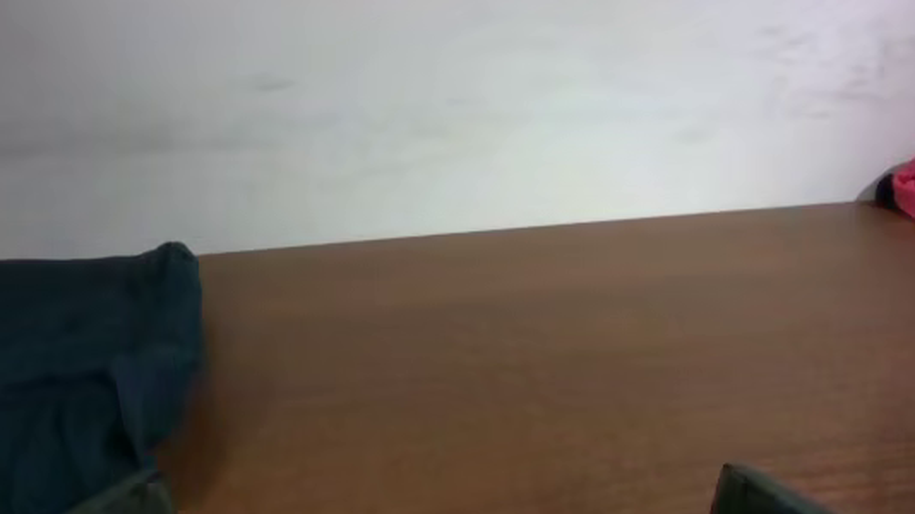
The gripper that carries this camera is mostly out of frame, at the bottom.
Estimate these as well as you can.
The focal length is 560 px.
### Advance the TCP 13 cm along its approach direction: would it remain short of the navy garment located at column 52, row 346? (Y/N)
Y

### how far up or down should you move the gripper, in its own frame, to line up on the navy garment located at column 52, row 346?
9.9 cm down

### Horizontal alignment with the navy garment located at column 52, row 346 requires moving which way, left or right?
left

